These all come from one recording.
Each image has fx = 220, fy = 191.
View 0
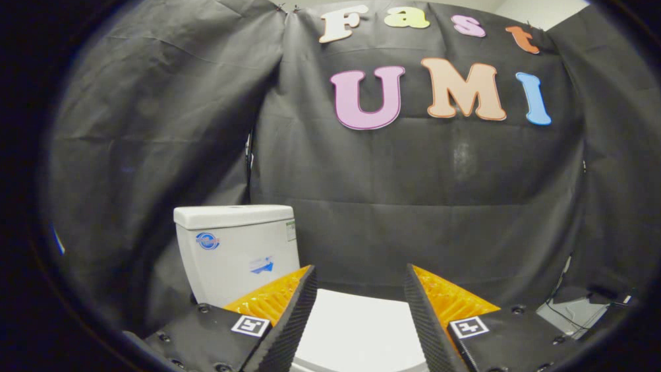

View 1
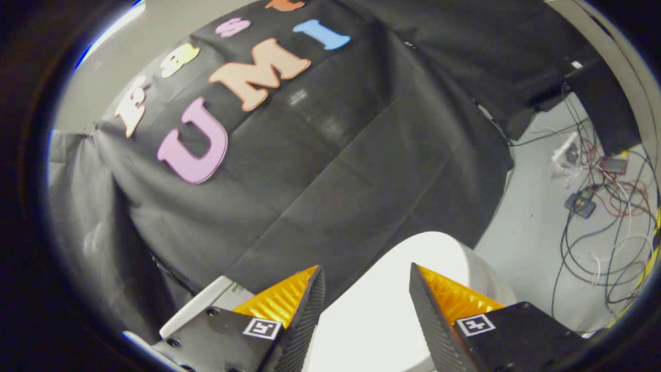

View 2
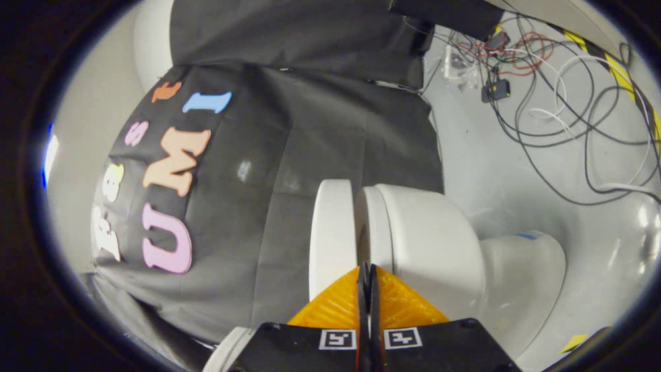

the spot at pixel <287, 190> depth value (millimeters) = 816
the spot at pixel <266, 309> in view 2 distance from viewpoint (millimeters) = 616
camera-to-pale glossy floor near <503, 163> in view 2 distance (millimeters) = 413
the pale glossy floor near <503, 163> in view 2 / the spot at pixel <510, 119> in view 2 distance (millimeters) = 138
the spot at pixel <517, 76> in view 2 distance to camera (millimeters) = 310
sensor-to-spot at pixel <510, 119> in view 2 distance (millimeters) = 372
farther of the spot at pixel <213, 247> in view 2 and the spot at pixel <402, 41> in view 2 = spot at pixel <402, 41> in view 2
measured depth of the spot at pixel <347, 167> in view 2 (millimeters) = 861
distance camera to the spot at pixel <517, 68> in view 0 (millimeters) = 538
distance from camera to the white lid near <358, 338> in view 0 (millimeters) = 316
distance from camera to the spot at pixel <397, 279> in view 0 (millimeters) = 721
